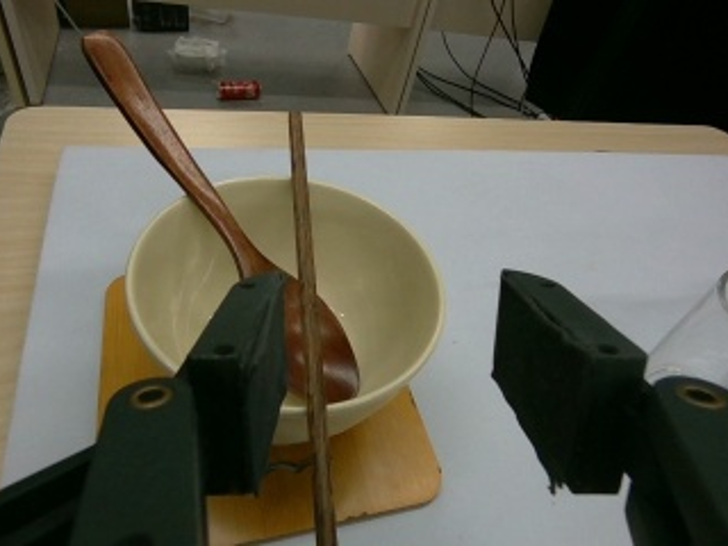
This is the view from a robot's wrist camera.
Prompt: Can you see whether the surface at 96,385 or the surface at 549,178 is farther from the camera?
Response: surface at 549,178

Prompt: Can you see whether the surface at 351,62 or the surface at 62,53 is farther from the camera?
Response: surface at 351,62

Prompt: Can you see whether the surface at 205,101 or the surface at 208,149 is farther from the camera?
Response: surface at 205,101

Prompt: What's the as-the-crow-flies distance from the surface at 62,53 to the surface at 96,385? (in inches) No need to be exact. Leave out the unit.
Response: 76

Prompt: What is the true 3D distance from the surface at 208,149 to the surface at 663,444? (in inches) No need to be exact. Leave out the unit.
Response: 14

